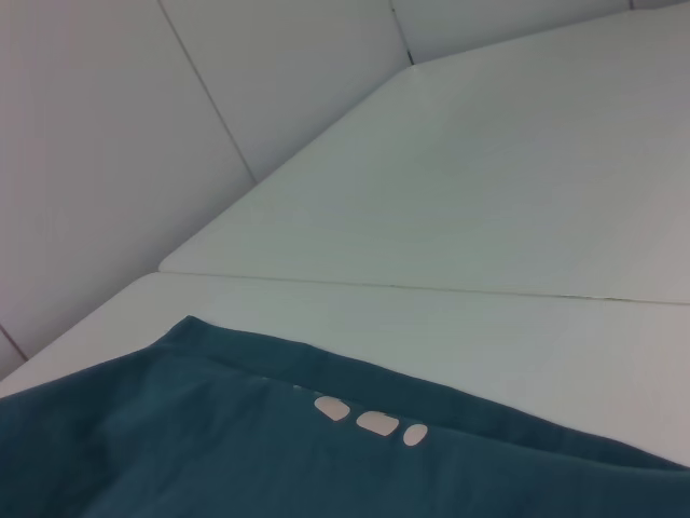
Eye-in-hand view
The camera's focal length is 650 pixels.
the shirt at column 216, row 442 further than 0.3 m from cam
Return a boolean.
true
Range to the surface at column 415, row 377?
Depth: 41.4 cm.
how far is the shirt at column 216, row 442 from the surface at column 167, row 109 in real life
Roughly 58.5 cm.
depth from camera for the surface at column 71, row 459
It's roughly 45.9 cm from the lens.
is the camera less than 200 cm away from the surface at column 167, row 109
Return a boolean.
true
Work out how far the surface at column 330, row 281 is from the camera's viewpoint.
Around 58.3 cm.
